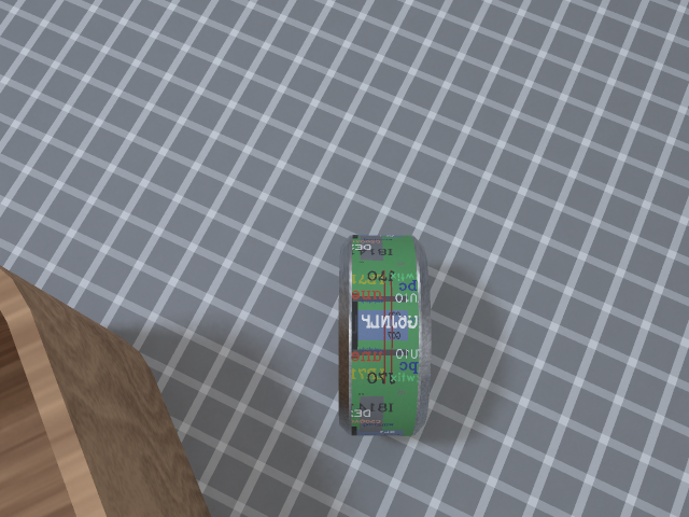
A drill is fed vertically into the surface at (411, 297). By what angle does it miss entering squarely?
8°
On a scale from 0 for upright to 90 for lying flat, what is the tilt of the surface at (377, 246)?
43°
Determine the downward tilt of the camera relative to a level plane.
73°
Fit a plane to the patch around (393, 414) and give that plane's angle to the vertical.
33°
